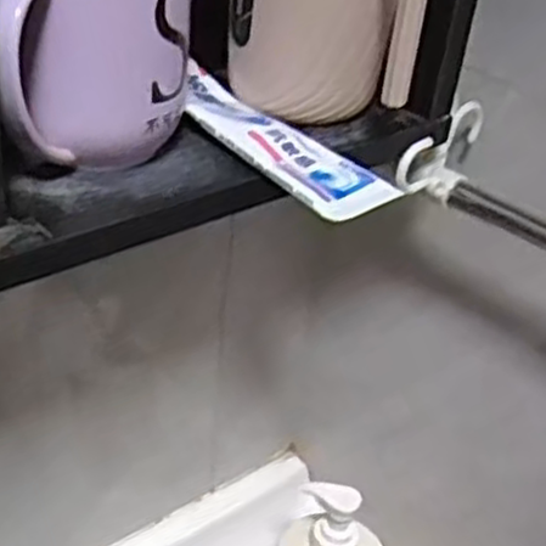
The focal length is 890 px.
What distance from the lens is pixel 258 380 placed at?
71.1 cm

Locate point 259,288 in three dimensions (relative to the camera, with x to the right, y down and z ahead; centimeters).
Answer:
(-1.0, 1.2, 65.9)

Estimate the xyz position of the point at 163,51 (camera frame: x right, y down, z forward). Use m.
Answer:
(-0.046, -0.092, 0.378)

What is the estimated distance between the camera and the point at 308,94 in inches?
17.86

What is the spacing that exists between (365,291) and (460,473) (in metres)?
0.148

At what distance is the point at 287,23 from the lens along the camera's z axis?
437 millimetres

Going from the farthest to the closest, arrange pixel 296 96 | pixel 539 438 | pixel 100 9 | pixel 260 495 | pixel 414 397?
1. pixel 260 495
2. pixel 414 397
3. pixel 539 438
4. pixel 296 96
5. pixel 100 9

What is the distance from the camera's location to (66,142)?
1.259 feet

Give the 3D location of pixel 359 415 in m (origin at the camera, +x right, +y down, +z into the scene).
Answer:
(0.067, 0.112, 0.699)

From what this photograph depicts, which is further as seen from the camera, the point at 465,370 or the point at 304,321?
the point at 304,321

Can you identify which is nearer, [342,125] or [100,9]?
[100,9]

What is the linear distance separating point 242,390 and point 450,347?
0.563 feet

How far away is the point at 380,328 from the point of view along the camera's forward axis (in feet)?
2.180

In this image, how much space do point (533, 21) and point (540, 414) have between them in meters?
0.241

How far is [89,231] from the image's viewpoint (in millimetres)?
359

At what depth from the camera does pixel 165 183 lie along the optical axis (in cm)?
39.9

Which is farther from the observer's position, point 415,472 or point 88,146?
point 415,472

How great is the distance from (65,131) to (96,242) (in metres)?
0.055

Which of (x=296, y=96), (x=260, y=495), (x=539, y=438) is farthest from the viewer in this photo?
(x=260, y=495)

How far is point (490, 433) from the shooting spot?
0.624 meters

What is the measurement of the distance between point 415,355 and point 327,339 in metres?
0.076

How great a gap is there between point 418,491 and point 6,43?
1.583 ft

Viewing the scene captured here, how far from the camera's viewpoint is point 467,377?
623 millimetres
